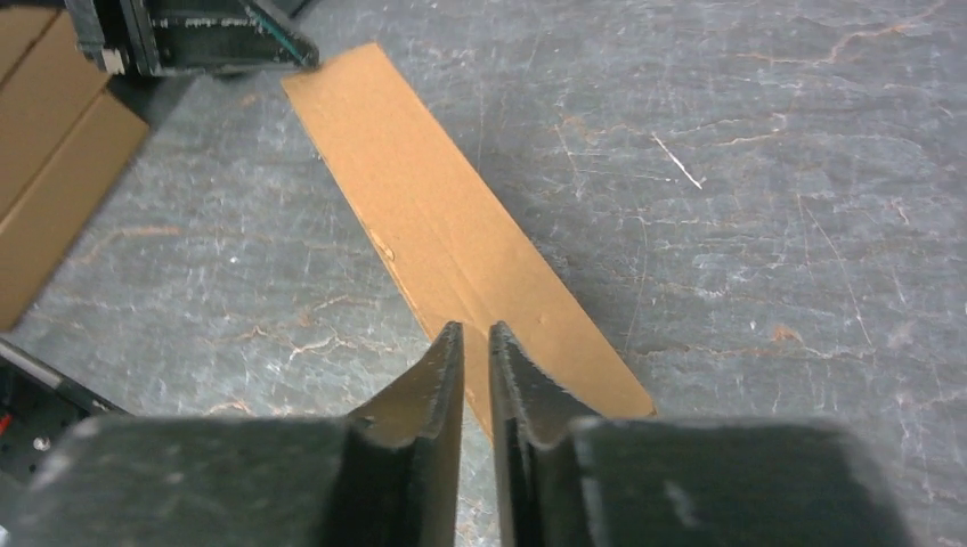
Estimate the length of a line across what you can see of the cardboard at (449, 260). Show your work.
Physical span ~ 6.0 cm
Edge pixels: (404, 295), (509, 216)
Span in pixels = sqrt((509 - 404)**2 + (295 - 216)**2) = 131 px
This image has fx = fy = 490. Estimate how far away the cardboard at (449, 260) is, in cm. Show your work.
Distance from the camera = focal length * physical span / span in pixels = 490 * 6.0 / 131 = 22.4 cm
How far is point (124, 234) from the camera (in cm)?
51.1
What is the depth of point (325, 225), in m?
0.469
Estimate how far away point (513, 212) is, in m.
0.438
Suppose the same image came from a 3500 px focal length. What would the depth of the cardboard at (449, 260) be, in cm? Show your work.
Distance from the camera = focal length * physical span / span in pixels = 3500 * 6.0 / 131 = 160.3 cm
